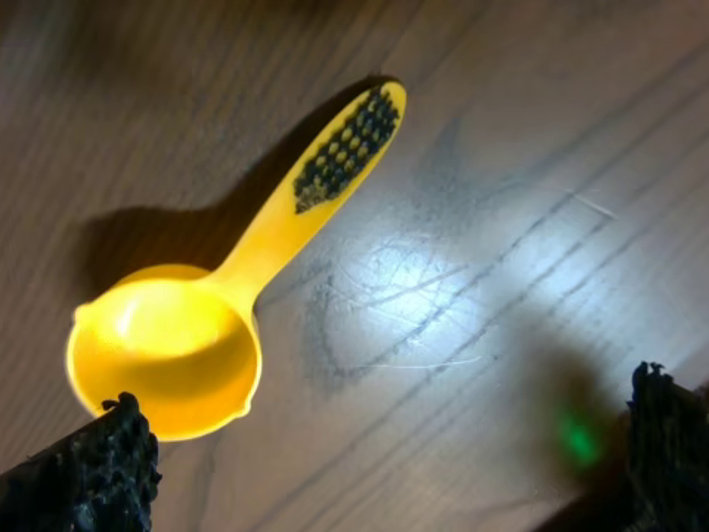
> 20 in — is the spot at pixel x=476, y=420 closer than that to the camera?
yes
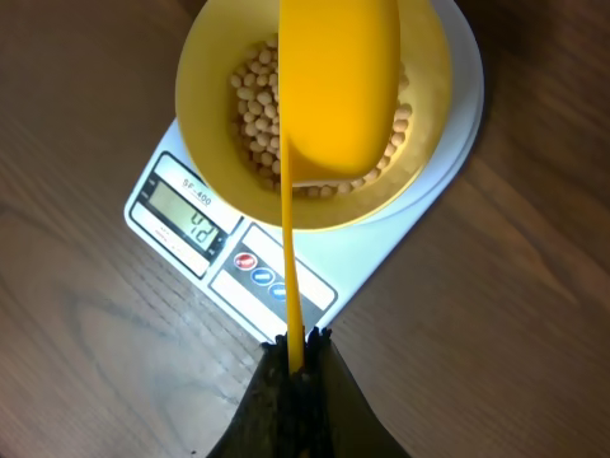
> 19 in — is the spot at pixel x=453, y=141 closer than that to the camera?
yes
